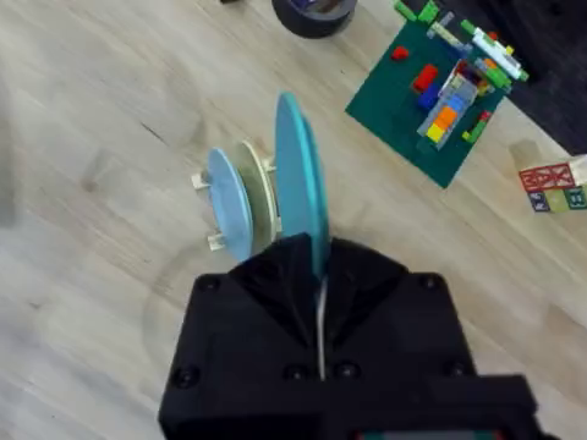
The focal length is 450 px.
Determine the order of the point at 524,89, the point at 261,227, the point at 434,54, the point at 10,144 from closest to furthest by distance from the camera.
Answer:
the point at 261,227
the point at 10,144
the point at 434,54
the point at 524,89

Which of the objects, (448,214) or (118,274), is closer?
(118,274)

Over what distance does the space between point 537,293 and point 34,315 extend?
0.592m

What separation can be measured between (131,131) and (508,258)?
0.482 metres

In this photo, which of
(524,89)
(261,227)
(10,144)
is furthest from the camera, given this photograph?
(524,89)

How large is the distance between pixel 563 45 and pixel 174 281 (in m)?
1.794

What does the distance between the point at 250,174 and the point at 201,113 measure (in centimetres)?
12.6

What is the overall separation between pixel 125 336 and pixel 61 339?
0.060 m

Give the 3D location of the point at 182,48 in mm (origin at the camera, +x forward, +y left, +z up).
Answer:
(495, 121, 189)

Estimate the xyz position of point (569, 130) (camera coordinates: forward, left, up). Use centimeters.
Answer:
(163.7, -104.5, 34.1)

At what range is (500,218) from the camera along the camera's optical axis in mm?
569

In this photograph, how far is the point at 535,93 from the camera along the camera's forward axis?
1.614 meters

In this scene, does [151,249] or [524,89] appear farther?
[524,89]

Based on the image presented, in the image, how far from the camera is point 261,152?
50.9cm

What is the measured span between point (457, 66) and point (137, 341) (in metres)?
0.465

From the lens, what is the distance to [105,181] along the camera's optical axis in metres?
0.477

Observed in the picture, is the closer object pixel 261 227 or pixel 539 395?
pixel 261 227

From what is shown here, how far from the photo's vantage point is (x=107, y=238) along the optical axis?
476 millimetres

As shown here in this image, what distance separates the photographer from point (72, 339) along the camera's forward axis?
467mm

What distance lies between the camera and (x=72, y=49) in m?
0.473

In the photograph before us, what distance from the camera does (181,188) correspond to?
491mm

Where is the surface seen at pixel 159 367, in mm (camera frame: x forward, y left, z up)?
(483, 141, -156)

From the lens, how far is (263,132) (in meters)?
0.510
